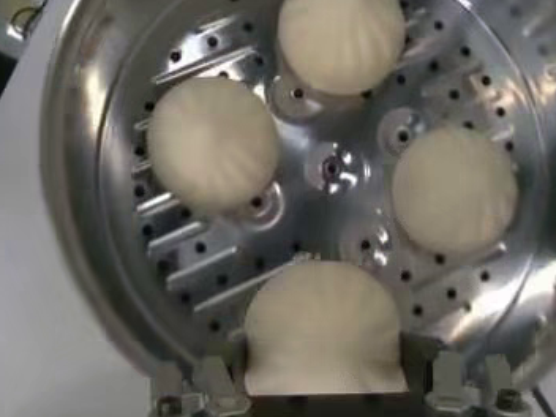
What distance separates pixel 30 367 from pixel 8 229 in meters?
0.12

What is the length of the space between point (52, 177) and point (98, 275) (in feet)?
0.17

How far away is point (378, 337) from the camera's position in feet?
0.71

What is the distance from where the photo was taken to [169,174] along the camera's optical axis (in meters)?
0.29

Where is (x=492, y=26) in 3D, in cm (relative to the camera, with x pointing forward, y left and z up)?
(32.4, -13.5, 11.5)

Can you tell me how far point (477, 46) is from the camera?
1.076ft

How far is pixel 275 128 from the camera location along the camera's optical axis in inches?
12.11

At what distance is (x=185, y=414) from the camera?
0.15 meters

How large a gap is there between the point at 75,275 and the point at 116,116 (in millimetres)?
115

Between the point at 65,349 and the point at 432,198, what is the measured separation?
338mm

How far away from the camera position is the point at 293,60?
0.31m

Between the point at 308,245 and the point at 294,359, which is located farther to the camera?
the point at 308,245

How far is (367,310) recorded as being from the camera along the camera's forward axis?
21.9cm

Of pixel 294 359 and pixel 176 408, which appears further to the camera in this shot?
pixel 294 359

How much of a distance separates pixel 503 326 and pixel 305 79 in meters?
0.18

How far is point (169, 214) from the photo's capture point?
0.32m

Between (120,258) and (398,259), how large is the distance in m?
0.17

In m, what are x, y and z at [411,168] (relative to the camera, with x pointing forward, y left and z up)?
(0.296, -0.077, 0.023)

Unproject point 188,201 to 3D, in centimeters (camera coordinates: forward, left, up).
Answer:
(30.1, 5.0, 0.4)

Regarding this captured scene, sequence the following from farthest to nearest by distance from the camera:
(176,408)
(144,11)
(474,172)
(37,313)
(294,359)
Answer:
(37,313) > (144,11) > (474,172) > (294,359) > (176,408)

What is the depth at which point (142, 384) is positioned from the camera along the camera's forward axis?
17.64 inches

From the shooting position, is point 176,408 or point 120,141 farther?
point 120,141

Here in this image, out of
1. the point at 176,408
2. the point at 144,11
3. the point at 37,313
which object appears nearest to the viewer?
the point at 176,408
